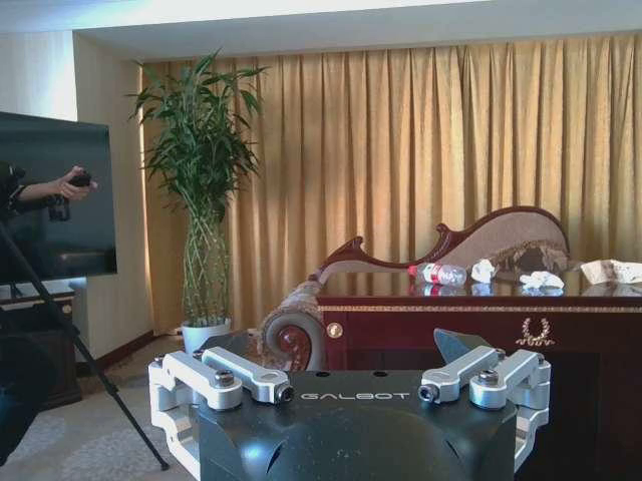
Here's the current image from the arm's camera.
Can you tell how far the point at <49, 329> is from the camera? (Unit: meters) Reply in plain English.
It's 2.20 m away.

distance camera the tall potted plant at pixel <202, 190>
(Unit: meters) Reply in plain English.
It's roughly 2.58 m from the lens.

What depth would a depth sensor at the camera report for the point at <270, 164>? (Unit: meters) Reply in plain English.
3.27 m or so.

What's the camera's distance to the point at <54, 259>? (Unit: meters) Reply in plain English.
I'd estimate 2.29 m.

